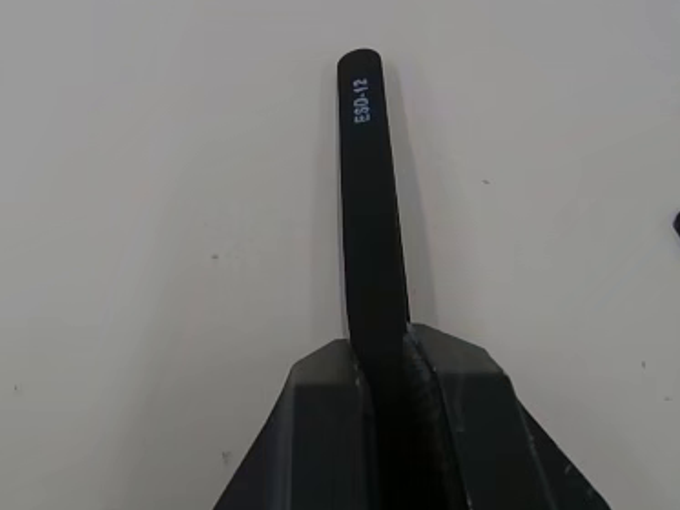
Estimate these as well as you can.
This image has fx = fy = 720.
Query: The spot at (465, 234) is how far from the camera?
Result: 12.2 cm
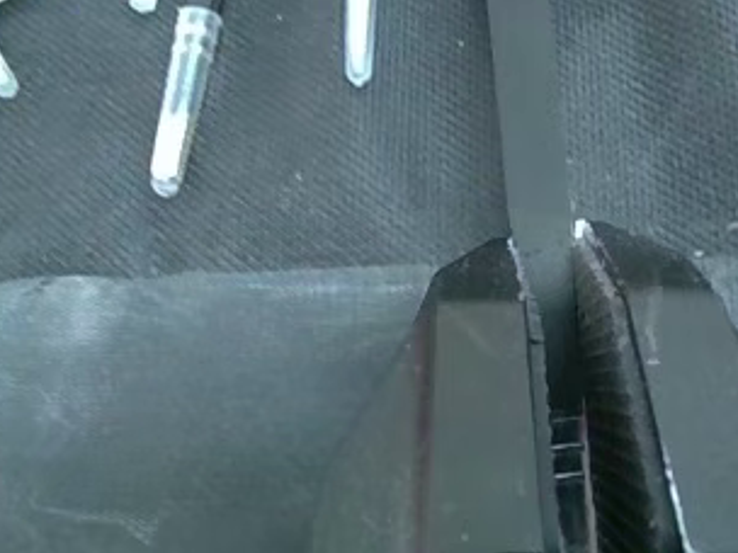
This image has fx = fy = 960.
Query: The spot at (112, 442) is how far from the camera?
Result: 12.0 cm
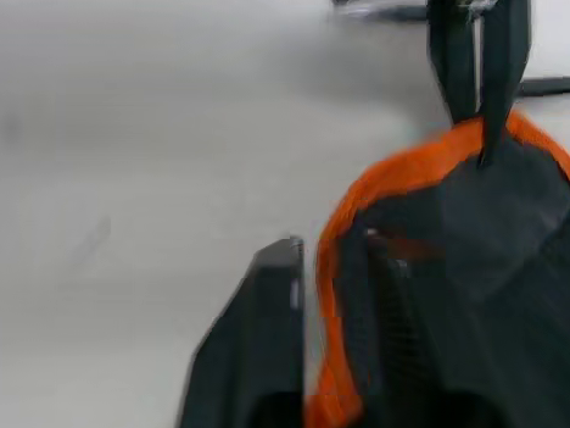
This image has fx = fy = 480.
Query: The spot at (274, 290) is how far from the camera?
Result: 7.3 cm
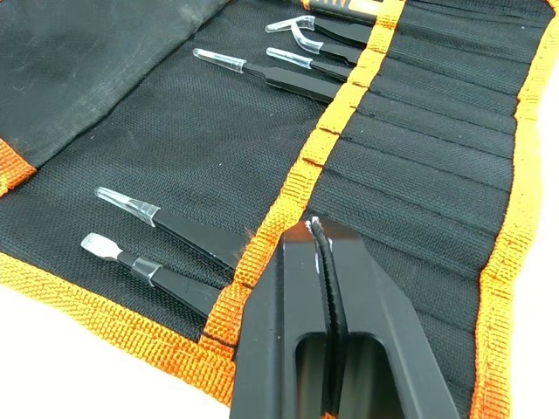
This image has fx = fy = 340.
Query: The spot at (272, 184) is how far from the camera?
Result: 12.2 cm
